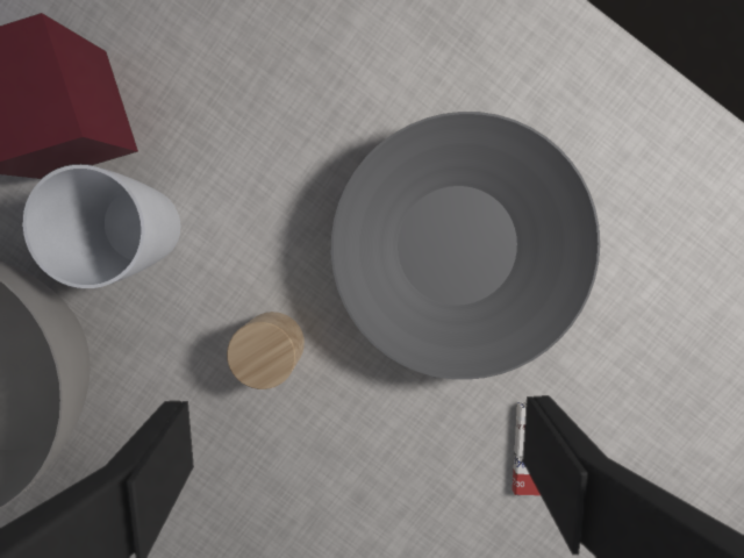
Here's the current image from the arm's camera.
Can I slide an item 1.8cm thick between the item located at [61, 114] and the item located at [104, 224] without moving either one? no
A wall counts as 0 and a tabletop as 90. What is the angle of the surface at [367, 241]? approximately 51 deg
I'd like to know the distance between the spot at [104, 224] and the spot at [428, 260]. approximately 17.1cm
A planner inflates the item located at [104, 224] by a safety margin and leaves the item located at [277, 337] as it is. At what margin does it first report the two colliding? approximately 5.2cm
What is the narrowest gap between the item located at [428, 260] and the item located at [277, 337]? approximately 3.1cm
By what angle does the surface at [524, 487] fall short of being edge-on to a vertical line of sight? approximately 90 deg
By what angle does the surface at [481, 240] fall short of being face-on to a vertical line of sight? approximately 0 deg
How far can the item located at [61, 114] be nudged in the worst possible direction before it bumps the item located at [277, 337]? approximately 10.6cm
